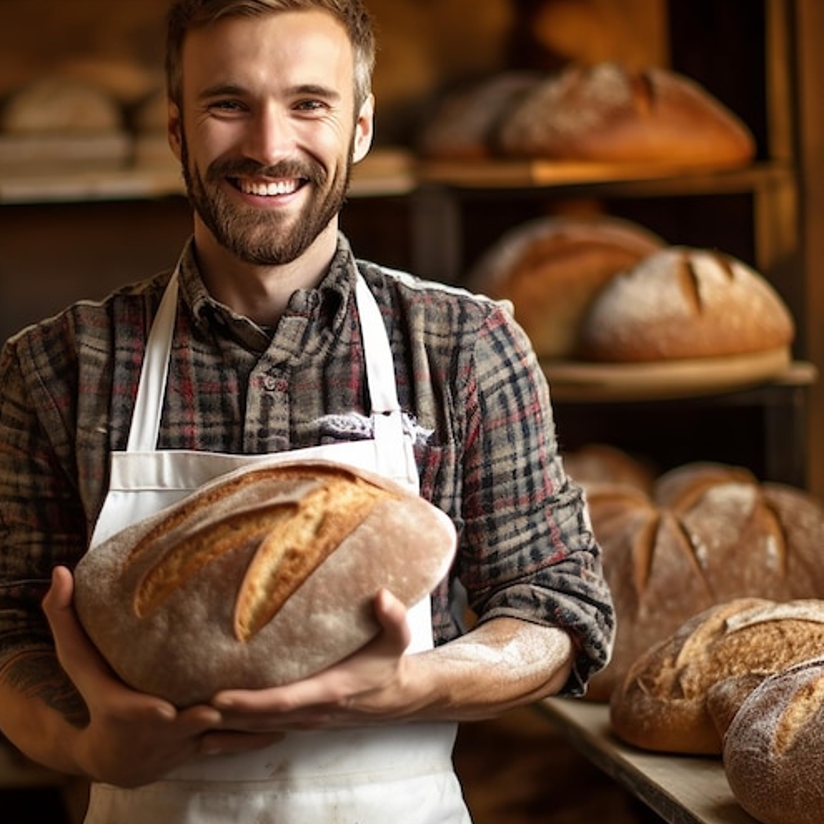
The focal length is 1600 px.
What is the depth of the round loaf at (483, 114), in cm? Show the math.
Endpoints: (421, 152), (539, 76)
Physical size ≈ 29.5 cm
Size in pixels = sqrt((539 - 421)^2 + (152 - 76)^2) = 140 px
Distance from the camera = focal length * physical size / size in pixels = 1600 * 29.5 / 140 = 337.1 cm
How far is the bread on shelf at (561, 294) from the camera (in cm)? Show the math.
Endpoints: (646, 229), (539, 357)
Physical size ≈ 33.4 cm
Size in pixels = sqrt((646 - 539)^2 + (357 - 229)^2) = 167 px
Distance from the camera = focal length * physical size / size in pixels = 1600 * 33.4 / 167 = 320.0 cm
